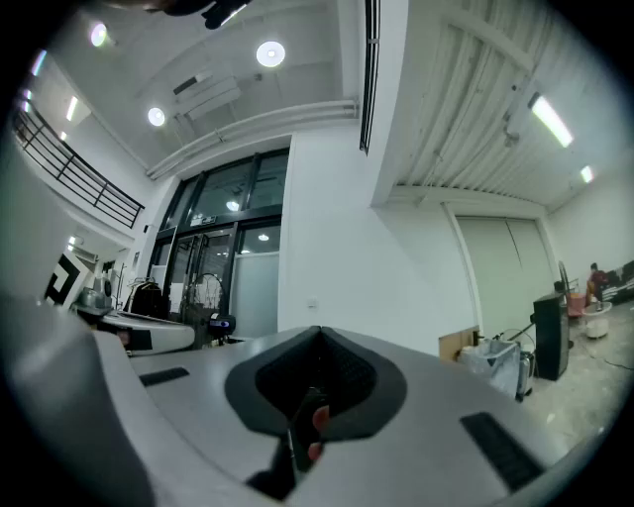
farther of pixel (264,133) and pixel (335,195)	pixel (264,133)
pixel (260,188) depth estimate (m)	2.82
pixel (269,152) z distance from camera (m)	3.09
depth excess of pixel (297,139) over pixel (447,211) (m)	0.90
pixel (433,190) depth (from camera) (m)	1.74
